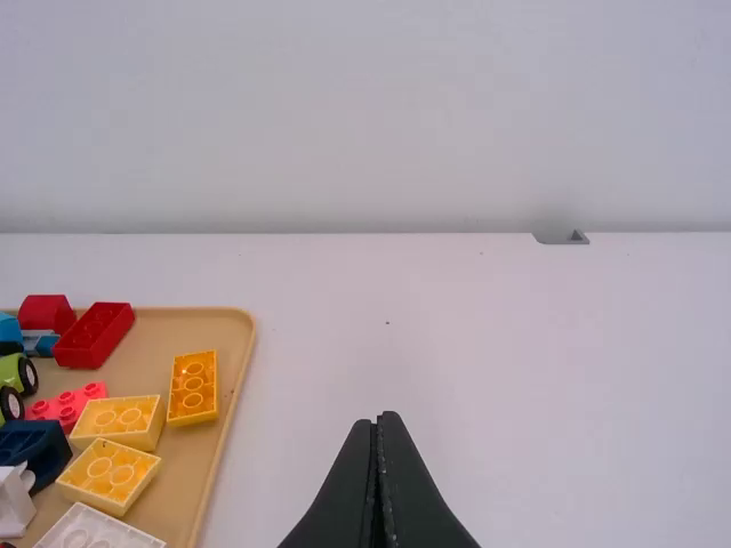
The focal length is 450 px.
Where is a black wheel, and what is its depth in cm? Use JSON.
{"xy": [26, 370], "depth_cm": 33.4}
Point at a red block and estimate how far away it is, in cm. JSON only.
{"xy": [95, 336], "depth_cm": 36.3}
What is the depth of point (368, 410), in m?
0.33
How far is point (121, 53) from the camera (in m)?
0.48
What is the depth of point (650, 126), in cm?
53.3
